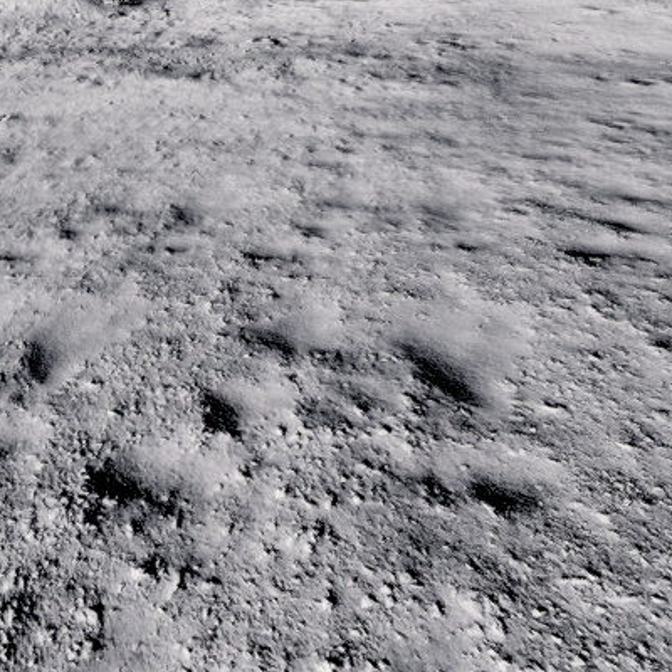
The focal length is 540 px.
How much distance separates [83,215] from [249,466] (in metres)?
7.33

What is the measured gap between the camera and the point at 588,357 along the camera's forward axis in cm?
494

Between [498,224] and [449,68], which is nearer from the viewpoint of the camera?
[498,224]

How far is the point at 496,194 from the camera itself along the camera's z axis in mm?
8739

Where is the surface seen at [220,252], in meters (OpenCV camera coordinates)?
(-1.66, -1.18, 7.55)

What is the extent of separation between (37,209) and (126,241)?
3106 mm

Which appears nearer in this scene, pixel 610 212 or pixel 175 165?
pixel 610 212

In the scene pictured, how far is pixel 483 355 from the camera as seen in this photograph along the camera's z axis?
5.07 metres

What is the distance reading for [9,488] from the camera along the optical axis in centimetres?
398

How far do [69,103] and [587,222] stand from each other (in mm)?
16457

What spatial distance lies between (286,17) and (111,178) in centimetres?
2286

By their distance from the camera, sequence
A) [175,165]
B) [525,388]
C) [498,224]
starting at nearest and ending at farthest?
[525,388] < [498,224] < [175,165]

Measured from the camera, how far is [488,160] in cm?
1014

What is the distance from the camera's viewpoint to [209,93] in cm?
1656

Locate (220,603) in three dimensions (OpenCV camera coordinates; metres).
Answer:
(-0.69, 1.57, 3.10)

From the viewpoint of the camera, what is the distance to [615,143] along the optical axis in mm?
10510

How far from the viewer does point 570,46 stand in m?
18.4

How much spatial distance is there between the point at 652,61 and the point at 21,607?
1951 cm

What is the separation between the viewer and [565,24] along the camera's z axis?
21579 millimetres

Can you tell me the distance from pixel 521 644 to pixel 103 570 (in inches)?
98.1

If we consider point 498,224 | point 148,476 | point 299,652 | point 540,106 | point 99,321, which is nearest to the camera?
point 299,652

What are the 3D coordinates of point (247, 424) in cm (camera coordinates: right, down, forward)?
(-75, 74, 445)

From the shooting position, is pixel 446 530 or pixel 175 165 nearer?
pixel 446 530
